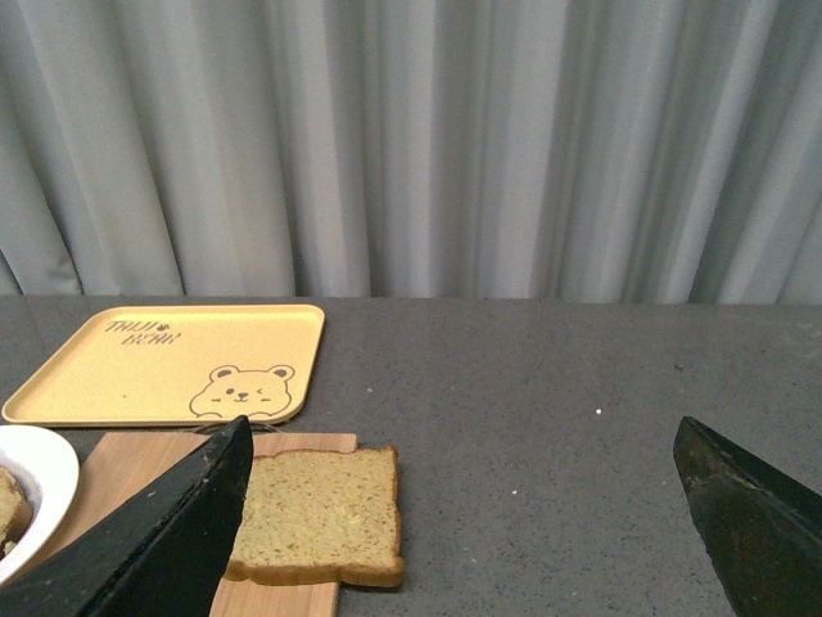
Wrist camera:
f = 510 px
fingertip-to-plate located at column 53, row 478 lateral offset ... 29.9 cm left.
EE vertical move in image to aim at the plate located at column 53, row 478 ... Down.
